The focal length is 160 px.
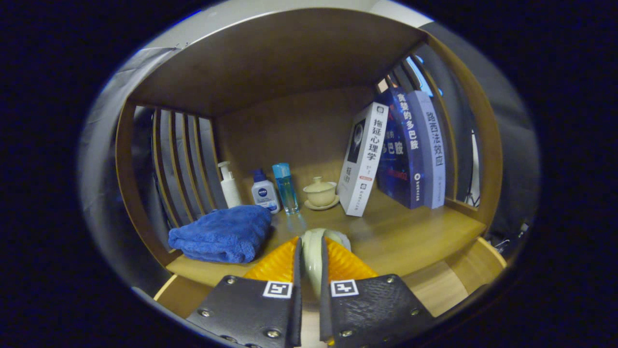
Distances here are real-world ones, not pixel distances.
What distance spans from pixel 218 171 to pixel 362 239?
0.41 metres

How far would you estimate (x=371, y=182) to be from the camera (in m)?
0.28

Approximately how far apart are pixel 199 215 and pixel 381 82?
25.14 inches

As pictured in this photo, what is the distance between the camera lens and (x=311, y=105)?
1.343ft

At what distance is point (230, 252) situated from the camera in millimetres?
171

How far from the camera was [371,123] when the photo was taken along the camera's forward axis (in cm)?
25.4

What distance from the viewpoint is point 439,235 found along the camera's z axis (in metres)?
0.15

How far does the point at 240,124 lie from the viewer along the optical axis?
0.42 metres

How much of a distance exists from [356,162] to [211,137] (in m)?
0.43

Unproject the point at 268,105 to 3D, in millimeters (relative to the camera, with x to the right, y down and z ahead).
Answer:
(-129, -256, 408)

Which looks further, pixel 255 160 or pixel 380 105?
pixel 255 160

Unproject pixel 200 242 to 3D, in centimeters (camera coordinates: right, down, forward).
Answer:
(-16.3, 10.4, 17.1)

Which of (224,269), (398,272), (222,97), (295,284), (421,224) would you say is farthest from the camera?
(222,97)

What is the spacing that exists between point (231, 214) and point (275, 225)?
10.2cm

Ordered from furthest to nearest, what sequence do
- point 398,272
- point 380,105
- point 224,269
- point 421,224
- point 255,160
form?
1. point 255,160
2. point 380,105
3. point 421,224
4. point 224,269
5. point 398,272

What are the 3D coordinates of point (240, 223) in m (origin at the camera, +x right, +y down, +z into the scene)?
(-0.109, 0.075, 0.216)

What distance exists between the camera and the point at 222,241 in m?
0.17

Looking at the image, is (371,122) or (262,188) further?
(262,188)

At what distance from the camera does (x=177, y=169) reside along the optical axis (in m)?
0.26

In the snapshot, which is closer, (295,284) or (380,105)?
(295,284)

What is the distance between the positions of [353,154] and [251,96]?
0.34 m

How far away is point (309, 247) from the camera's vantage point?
0.417 feet

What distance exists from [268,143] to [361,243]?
1.244ft
